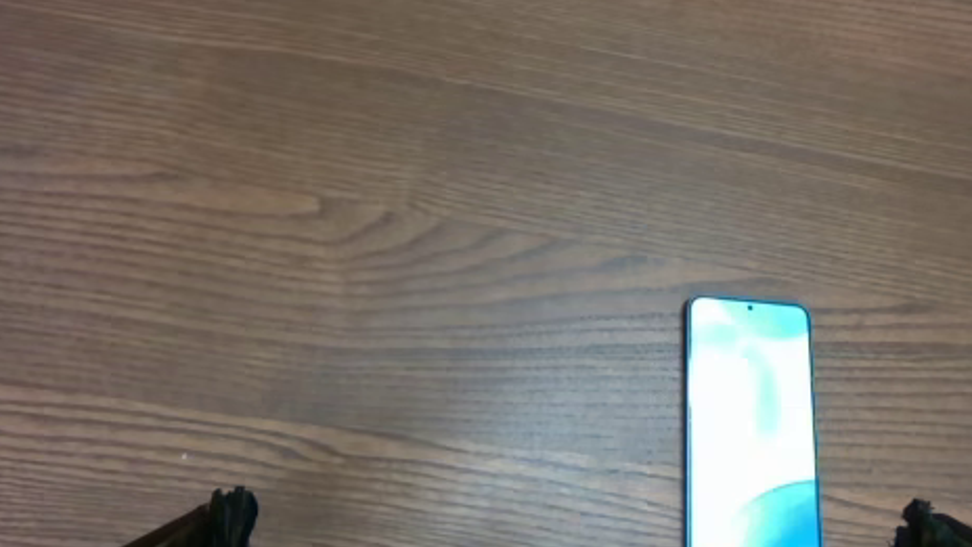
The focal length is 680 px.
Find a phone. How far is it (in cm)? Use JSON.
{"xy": [755, 497], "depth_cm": 36.5}
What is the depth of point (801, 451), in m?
0.38
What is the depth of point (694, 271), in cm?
40.5
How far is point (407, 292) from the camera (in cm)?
37.0
